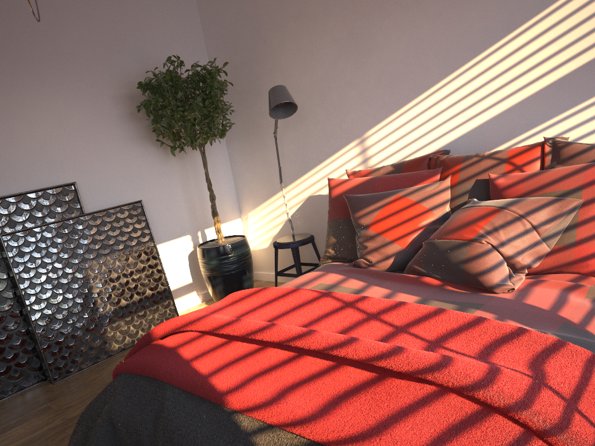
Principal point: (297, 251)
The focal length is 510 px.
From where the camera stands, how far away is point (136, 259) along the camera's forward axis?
12.7 feet

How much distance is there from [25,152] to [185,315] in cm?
205

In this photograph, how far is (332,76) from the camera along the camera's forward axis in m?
3.73

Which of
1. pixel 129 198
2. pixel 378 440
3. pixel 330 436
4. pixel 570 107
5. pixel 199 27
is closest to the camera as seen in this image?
pixel 378 440

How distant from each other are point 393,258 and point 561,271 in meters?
0.79

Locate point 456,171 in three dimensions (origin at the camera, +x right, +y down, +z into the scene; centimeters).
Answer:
(91, -46, 295)

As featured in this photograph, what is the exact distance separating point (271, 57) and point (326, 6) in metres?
0.65

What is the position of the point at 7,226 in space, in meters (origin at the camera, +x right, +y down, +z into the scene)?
(-1.87, -0.16, 3.32)

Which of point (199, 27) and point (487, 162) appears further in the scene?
point (199, 27)

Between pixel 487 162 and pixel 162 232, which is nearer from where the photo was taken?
pixel 487 162

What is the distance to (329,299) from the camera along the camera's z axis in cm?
207

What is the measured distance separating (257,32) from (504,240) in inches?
111

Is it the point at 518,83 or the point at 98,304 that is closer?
the point at 518,83

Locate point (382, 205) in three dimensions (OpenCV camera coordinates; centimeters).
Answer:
(47, -25, 287)

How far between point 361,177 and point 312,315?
5.45 ft

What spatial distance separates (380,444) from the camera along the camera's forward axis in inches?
51.2

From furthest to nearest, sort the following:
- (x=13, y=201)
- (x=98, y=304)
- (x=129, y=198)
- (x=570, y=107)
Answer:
(x=129, y=198)
(x=98, y=304)
(x=13, y=201)
(x=570, y=107)

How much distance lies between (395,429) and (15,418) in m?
2.54

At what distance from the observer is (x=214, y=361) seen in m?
1.95

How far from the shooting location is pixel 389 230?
2.76 m

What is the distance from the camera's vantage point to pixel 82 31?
374cm

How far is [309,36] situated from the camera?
12.3ft

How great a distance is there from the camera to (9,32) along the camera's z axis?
133 inches
